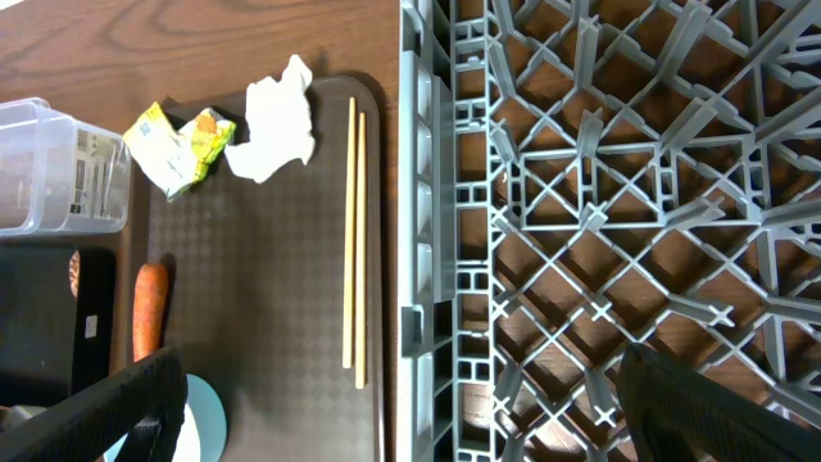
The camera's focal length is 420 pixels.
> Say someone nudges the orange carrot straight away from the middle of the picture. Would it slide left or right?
left
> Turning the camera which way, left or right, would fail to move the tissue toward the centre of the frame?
right
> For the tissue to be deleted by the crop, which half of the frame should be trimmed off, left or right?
left
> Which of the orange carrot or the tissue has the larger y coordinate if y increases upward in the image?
the tissue
